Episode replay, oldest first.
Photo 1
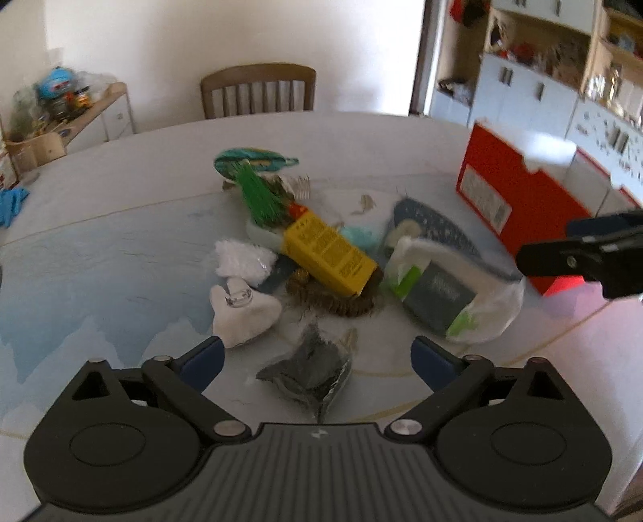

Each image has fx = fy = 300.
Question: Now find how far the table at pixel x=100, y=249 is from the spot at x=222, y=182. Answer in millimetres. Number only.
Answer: 178

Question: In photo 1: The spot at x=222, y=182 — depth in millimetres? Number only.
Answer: 371

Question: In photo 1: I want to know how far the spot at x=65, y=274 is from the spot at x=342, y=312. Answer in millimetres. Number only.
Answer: 304

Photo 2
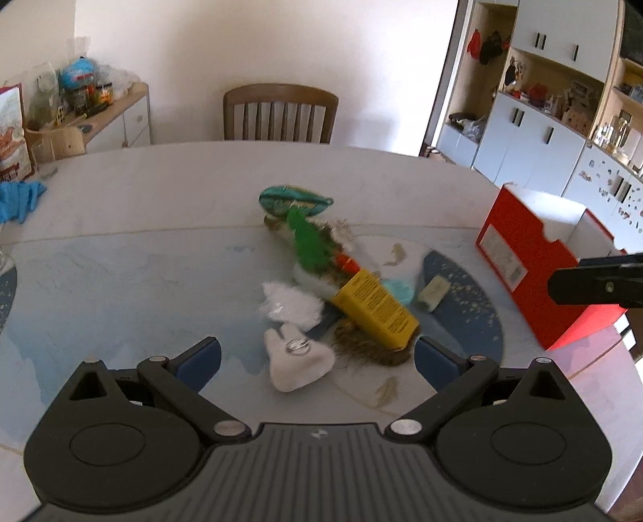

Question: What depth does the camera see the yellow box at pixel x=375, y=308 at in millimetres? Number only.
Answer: 246

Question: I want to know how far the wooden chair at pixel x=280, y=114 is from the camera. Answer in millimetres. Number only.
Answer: 1099

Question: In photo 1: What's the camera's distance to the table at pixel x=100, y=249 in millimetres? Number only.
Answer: 276

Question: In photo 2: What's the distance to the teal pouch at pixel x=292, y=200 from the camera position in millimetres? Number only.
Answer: 339

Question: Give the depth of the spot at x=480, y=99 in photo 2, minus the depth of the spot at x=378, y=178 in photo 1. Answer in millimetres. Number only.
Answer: 2106

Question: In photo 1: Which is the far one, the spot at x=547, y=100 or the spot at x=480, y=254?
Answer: spot at x=547, y=100

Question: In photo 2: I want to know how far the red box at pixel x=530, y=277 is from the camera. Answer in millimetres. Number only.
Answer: 311

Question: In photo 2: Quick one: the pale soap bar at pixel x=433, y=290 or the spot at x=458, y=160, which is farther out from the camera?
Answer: spot at x=458, y=160

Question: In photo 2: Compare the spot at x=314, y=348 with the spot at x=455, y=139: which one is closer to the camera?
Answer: spot at x=314, y=348

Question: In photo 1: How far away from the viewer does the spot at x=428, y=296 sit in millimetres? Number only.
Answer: 225

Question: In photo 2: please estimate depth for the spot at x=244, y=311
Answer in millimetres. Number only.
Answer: 275

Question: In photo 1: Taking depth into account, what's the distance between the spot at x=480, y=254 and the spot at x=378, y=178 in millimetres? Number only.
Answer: 174

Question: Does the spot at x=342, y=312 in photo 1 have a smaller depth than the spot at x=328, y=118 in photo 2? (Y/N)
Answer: Y

